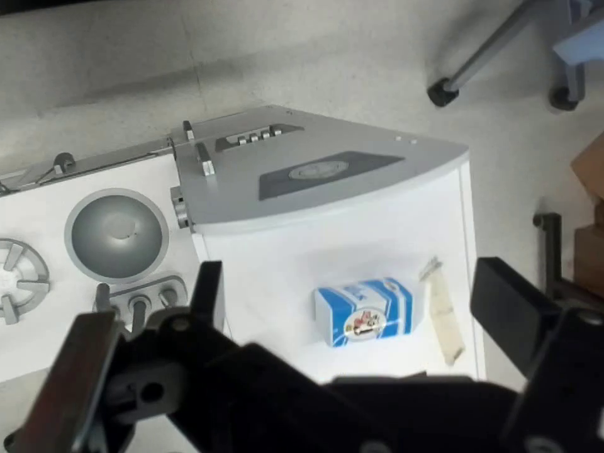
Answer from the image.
Query: How far off is the white-and-blue printed carton seen at (368, 312) from whoever took this picture? Answer in cm. Roughly is fine. Tell me briefly.
Result: Maybe 40 cm.
Query: does the camera sit more than 22 cm from the point at (460, 367)
Reply YES or NO.
Result: YES
Query: What depth does the camera see the point at (150, 43) at? Answer in cm. Roughly is fine. Answer in a sentence.
Result: I'd say 111 cm.
Query: Quick one: depth of the point at (256, 60)? Answer in cm. Roughly is fine. Tell me briefly.
Result: Looks like 118 cm.
Query: Tell me the distance between the camera and the point at (421, 52). Answer in cm. Roughly is fine. Answer in a sentence.
Result: Its depth is about 129 cm.
Query: Which would the camera see as farther away: the point at (220, 286) or the point at (231, 248)? Answer in a sentence.
Result: The point at (231, 248) sits farther back.
